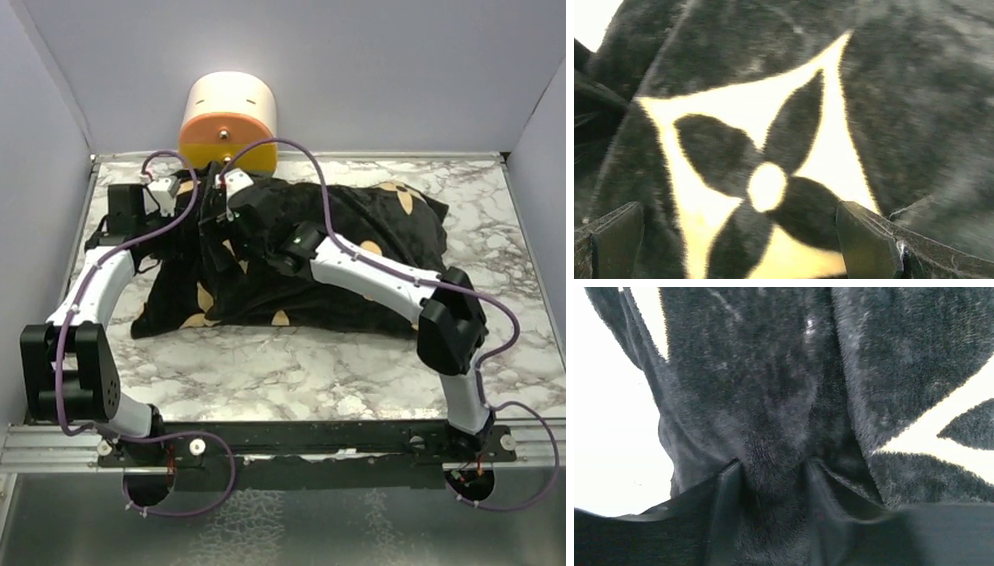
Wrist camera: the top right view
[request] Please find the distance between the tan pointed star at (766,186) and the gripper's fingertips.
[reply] 19 millimetres
